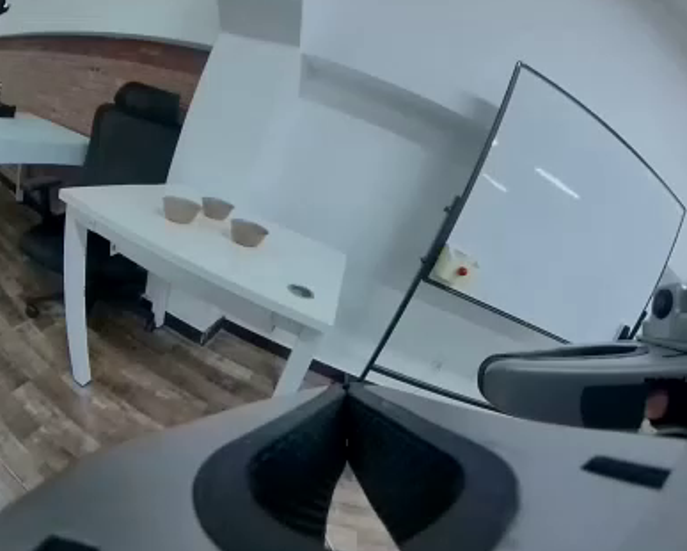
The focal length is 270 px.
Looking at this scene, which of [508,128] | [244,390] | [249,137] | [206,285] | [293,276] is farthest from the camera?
[244,390]

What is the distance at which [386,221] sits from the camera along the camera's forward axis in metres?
1.22

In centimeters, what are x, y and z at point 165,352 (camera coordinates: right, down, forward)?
(-84.2, 37.9, 112.2)

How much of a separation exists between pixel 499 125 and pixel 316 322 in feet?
2.92

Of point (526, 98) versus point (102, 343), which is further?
point (102, 343)

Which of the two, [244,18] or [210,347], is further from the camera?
[210,347]

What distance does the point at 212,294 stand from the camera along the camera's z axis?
21.61 inches

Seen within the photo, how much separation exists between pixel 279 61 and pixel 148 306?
134.4 cm

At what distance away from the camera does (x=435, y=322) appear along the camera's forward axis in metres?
1.33

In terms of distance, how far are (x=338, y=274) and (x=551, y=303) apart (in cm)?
89.3

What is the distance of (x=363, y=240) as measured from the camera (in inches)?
49.35

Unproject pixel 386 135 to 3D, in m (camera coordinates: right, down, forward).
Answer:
(0.195, -0.627, 1.108)

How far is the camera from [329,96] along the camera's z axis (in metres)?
1.08

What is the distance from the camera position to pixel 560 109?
731mm

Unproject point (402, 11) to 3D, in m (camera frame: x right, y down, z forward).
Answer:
(0.248, -1.073, 0.797)

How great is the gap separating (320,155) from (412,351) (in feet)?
3.58

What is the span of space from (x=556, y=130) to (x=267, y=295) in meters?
1.12

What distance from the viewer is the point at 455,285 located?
895mm

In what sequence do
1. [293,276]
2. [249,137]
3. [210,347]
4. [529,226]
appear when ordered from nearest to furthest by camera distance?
[293,276] < [529,226] < [249,137] < [210,347]

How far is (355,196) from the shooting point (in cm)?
119.8

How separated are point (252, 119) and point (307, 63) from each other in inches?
14.58

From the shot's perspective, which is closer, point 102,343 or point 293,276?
point 293,276

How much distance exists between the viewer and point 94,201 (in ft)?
1.74
